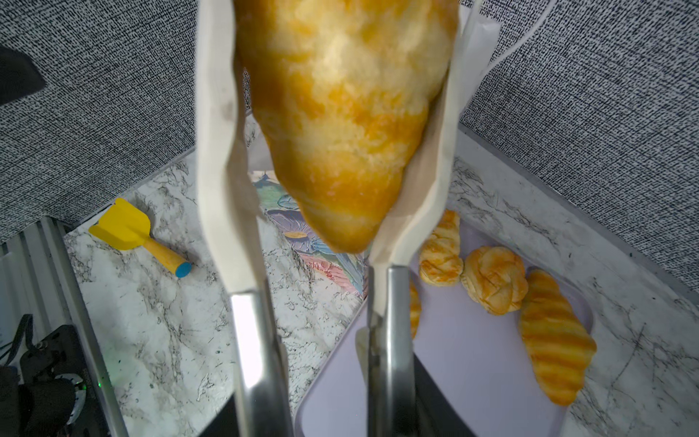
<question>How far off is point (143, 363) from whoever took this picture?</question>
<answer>It's 356 millimeters away.</answer>
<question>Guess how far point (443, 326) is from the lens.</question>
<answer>It's roughly 349 millimeters from the lens.</answer>
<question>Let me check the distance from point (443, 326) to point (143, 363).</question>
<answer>The distance is about 437 millimeters.</answer>
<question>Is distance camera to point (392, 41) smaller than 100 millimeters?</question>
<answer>Yes</answer>
